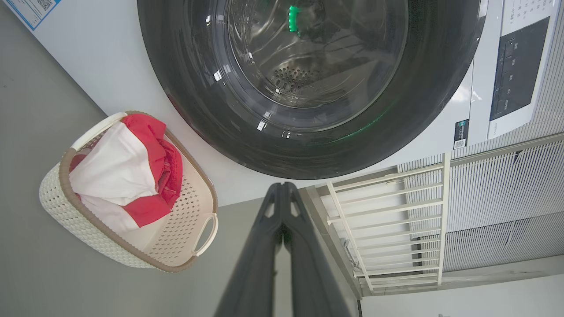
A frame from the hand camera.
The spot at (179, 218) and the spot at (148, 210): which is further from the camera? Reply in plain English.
It's the spot at (179, 218).
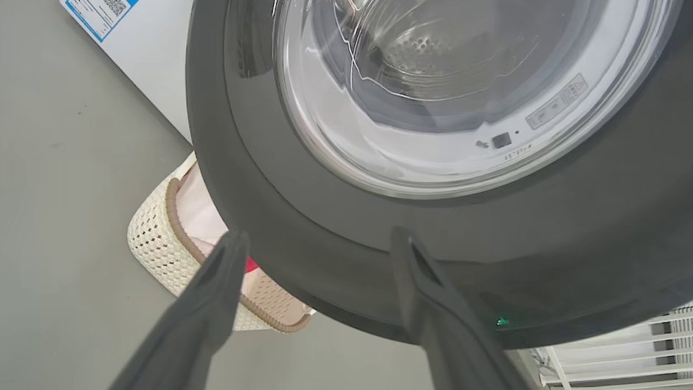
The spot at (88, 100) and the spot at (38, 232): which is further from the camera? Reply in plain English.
It's the spot at (88, 100).
